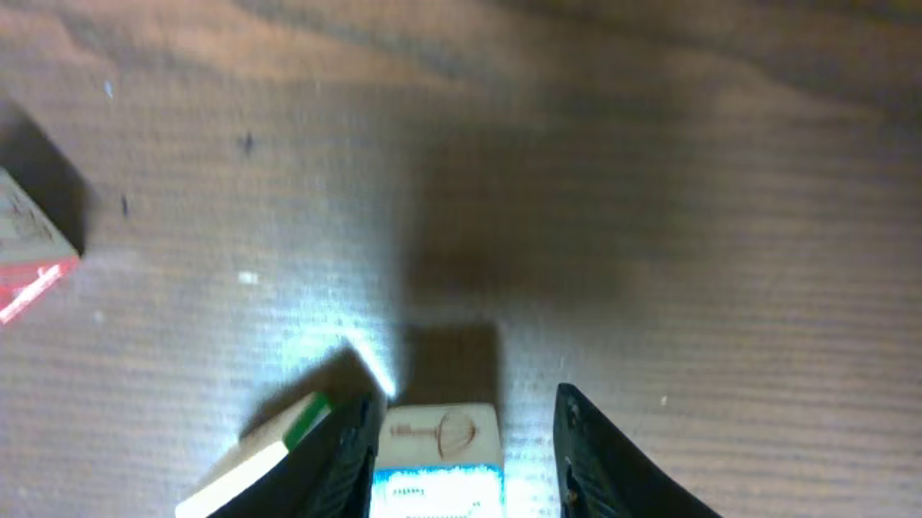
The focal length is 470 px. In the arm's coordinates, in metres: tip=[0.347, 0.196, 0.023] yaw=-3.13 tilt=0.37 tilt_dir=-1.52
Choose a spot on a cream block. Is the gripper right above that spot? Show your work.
Cream block: at (440, 456)
Where the gripper would land: (458, 378)
Error right in the picture ≈ -0.004 m
Error up in the picture ≈ -0.009 m
Picture right, in the arm's axes = (cos(yaw), sin(yaw)) = (cos(-3.13), sin(-3.13)) = (-1.000, -0.012)
Picture up, in the arm's axes = (-sin(yaw), cos(yaw)) = (0.012, -1.000)
Move = error right * picture right + error up * picture up = -0.004 * (-1.000, -0.012) + (-0.009) * (0.012, -1.000) = (0.004, 0.009) m
New position = tip + move = (0.347, 0.196) + (0.004, 0.009) = (0.351, 0.205) m
Length of the move = sqrt(0.004^2 + 0.009^2) = 0.010 m
Lined up (within 0.02 m)? 0.010 < 0.02, so yes
